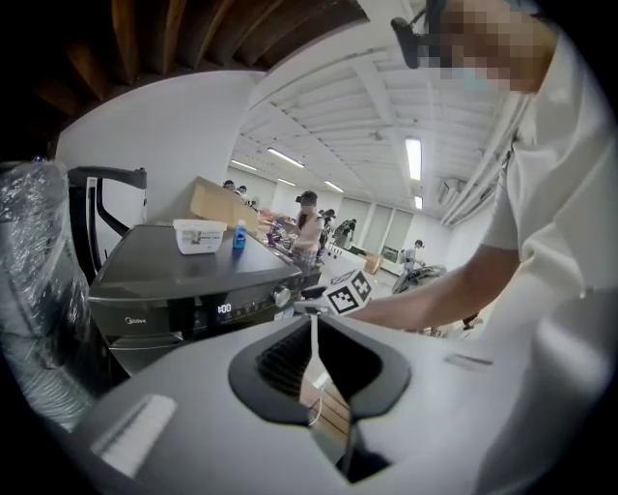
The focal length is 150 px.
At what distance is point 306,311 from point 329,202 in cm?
547.2

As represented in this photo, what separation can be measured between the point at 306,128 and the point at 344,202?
3.292 m

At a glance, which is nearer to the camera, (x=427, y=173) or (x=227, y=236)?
(x=227, y=236)

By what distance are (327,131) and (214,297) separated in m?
3.058

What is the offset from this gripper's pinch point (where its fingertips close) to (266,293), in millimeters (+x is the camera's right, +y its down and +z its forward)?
(-141, 86, 286)

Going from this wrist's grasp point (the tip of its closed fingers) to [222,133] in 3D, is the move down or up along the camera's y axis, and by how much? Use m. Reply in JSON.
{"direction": "up", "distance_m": 1.248}

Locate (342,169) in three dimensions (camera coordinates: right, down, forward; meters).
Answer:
(0.868, -2.170, 3.876)

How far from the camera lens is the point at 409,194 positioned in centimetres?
356.9

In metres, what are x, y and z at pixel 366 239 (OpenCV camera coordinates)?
(1.921, -0.199, 4.967)

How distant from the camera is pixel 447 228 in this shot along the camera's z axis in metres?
3.581

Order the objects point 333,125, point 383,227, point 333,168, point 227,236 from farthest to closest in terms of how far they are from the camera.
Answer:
point 383,227, point 333,168, point 333,125, point 227,236

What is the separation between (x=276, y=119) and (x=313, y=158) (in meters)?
1.609

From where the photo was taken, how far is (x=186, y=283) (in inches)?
10.34

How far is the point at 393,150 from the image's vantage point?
2126mm

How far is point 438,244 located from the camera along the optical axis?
3692mm

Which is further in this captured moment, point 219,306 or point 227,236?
point 227,236

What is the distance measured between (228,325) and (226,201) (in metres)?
1.015

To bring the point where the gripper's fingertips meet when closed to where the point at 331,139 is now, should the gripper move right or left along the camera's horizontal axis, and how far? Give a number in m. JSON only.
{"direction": "right", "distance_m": 0.385}

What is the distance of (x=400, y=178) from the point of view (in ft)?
9.899

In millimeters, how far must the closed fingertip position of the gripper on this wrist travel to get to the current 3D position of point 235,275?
344

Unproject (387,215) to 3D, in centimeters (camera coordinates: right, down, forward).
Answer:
(262.9, -103.8, 468.6)

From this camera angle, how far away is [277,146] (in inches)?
139.81

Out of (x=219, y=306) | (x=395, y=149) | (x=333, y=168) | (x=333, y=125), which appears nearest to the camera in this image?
(x=219, y=306)

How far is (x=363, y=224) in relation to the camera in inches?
195.27

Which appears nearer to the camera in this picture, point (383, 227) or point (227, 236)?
point (227, 236)

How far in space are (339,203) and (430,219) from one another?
3.219 m

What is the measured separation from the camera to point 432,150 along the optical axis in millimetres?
1572
